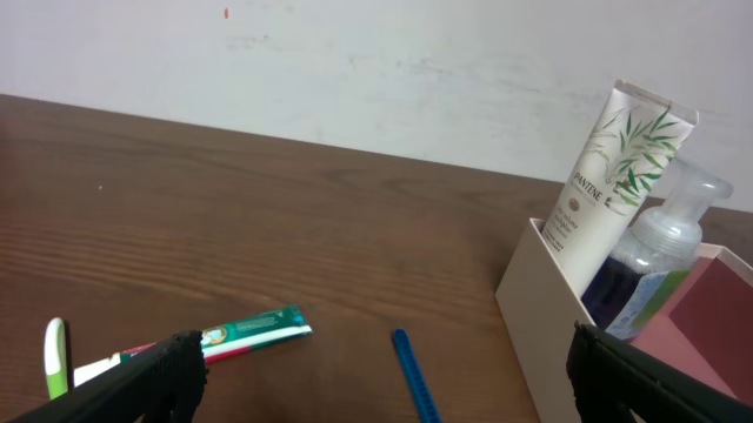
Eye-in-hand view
Would a gripper entering from the left border of the photo reach the tube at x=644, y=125 sooner than one entering from the right border? No
If this image were a map with north pointing down, which of the bottle at x=647, y=266 or the tube would lie further north? The bottle
